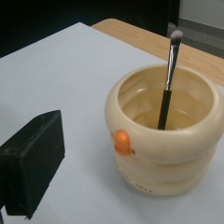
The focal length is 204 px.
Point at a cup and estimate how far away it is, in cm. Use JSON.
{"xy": [166, 135], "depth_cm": 14.3}
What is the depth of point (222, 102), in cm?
15.9
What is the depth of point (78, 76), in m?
0.362
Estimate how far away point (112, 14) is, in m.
1.058
